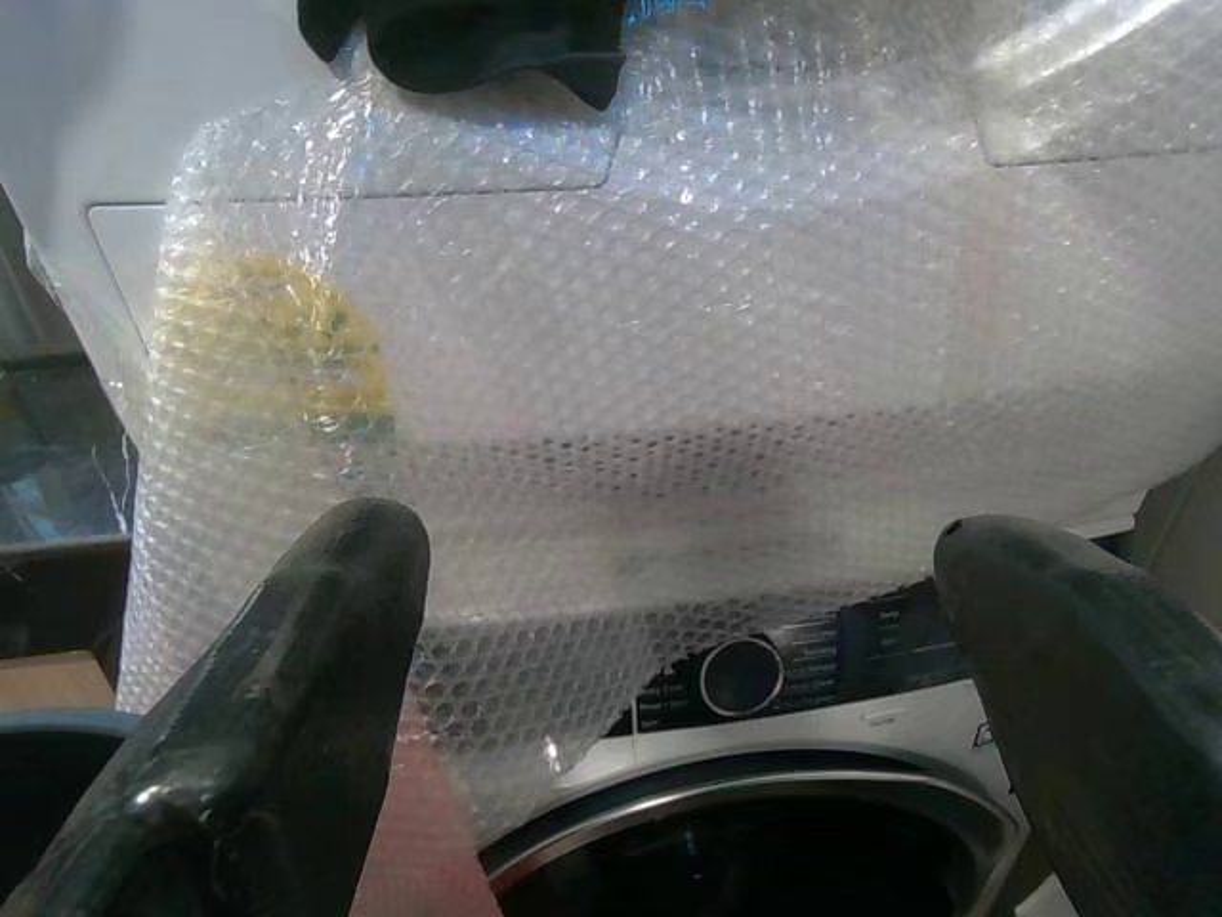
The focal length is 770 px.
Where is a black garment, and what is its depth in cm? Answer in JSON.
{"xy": [434, 46], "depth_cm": 19.5}
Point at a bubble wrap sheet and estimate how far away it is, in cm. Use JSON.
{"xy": [684, 354], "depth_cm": 27.7}
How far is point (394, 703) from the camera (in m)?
0.087
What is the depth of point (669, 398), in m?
0.288
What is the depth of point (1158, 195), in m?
0.282
